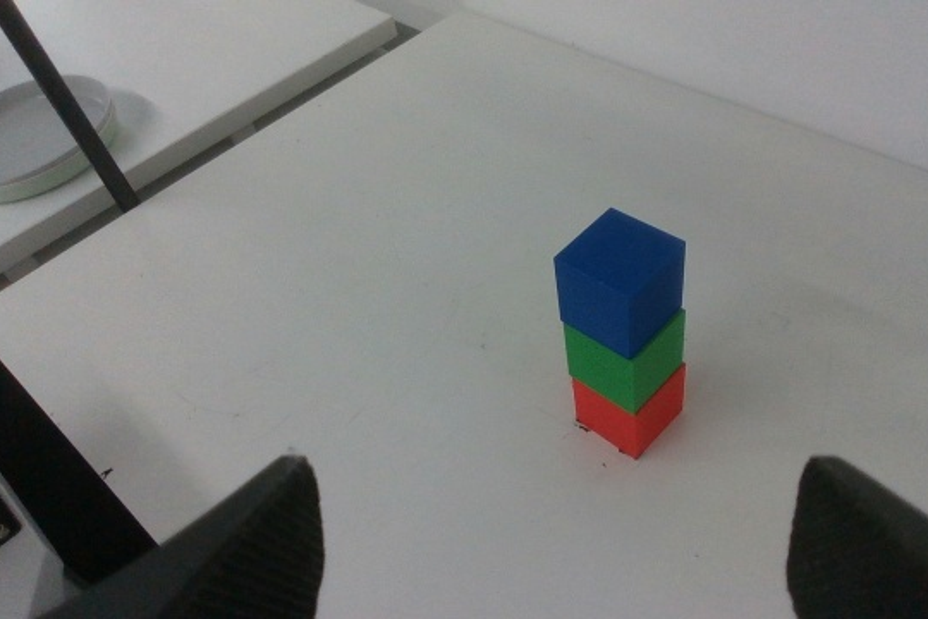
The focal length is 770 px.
The distance separating the blue cube near (622, 260) from the fingertips is 11.4 inches.
The approach depth from the fingertips to the green cube near (626, 379) is about 11.5 inches.
To grasp the green cube near (626, 379), the jaws have to slide right.
